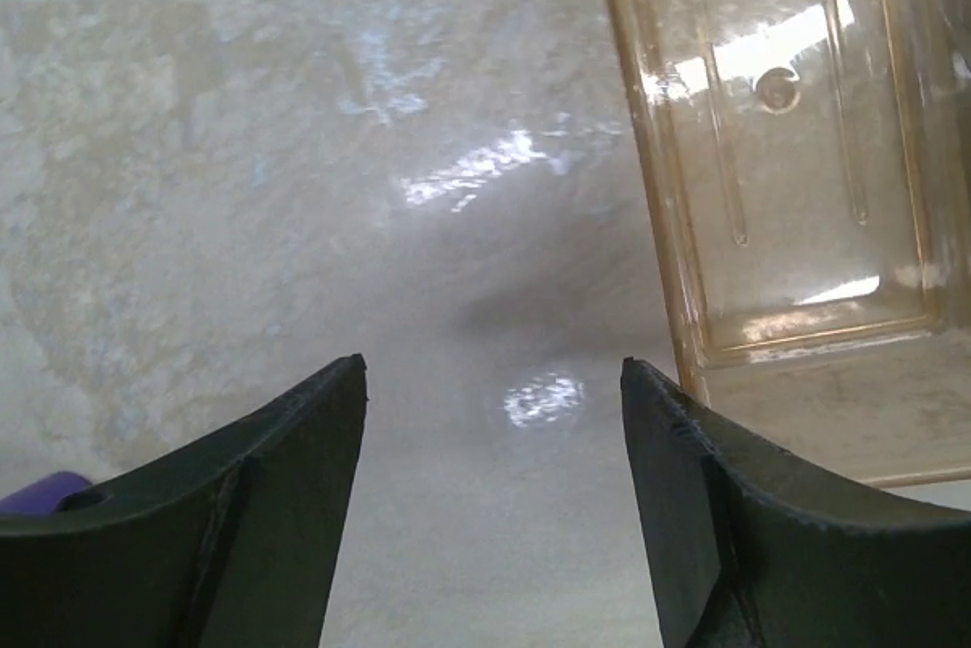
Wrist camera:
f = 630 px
Which way is the amber bin @ (824,26) from the fingertips, left or right, and how far, in centimeters?
right by 8.8 cm
Is the amber bin @ (824,26) beyond where the jaws end up after a 17 cm advance along their pointing direction? Yes or no?
no
